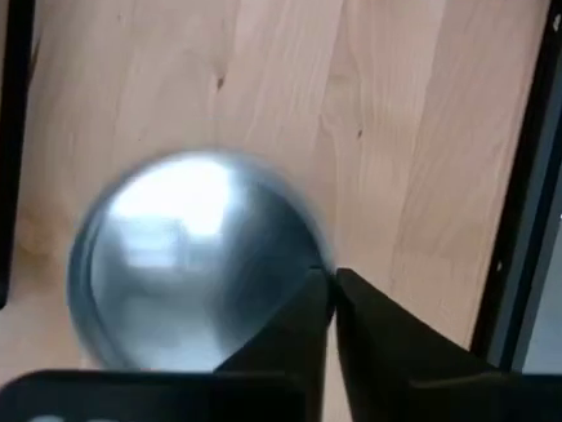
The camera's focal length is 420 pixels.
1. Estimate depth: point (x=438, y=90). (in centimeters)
About 19.5 centimeters.
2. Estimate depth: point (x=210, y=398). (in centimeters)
About 3.6 centimeters.
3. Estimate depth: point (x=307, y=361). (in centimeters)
About 6.1 centimeters.
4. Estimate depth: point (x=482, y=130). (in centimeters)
About 19.8 centimeters.
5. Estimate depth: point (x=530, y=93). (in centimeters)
About 19.7 centimeters.
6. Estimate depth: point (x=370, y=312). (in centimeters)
About 7.9 centimeters.
